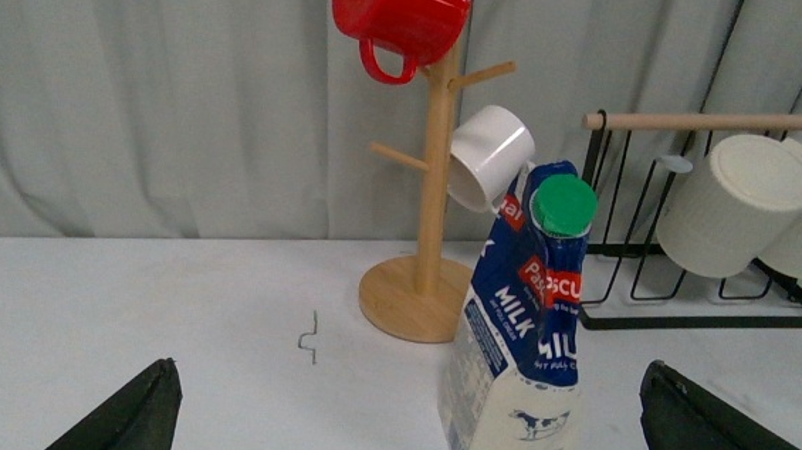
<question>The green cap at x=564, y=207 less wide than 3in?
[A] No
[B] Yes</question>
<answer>B</answer>
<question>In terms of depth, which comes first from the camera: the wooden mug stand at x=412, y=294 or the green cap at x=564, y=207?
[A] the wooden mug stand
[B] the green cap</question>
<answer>B</answer>
